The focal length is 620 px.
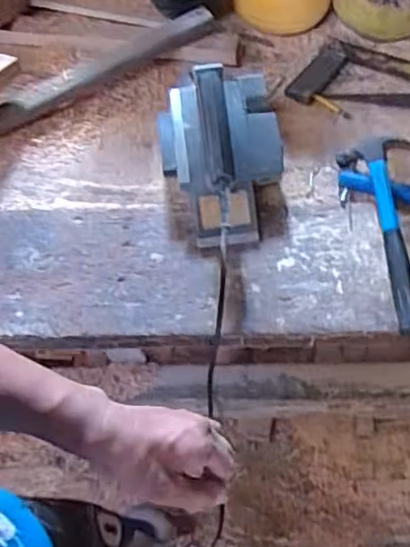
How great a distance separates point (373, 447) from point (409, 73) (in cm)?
82.4

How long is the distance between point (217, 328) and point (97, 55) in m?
0.510

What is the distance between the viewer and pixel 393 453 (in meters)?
1.343

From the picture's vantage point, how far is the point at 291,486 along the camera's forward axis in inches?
53.45

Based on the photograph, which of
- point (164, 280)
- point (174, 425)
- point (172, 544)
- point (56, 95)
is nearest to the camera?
point (174, 425)

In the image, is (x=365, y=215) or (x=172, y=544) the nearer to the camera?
(x=365, y=215)

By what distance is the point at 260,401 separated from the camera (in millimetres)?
947

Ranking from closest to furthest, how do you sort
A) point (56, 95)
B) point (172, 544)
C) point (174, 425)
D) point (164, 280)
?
point (174, 425) < point (164, 280) < point (56, 95) < point (172, 544)

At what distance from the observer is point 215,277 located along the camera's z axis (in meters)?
0.746

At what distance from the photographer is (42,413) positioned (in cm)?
49.6

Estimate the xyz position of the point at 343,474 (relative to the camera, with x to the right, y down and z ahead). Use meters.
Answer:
(0.306, 0.443, 1.356)

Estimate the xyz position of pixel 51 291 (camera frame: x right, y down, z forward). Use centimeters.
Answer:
(-18.7, 2.2, 76.6)

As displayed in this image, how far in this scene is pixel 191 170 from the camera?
0.777m

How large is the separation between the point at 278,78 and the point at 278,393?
1.567ft

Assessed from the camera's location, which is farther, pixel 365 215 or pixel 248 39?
pixel 248 39

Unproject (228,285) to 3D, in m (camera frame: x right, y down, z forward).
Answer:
(0.028, 0.014, 0.737)

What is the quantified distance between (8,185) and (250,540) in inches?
35.55

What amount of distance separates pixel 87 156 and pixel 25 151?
9.0 centimetres

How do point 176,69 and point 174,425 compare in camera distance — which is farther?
point 176,69

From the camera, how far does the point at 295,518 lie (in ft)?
4.373

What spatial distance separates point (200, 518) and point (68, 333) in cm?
77.6

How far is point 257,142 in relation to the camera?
77.8 centimetres

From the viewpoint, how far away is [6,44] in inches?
39.25
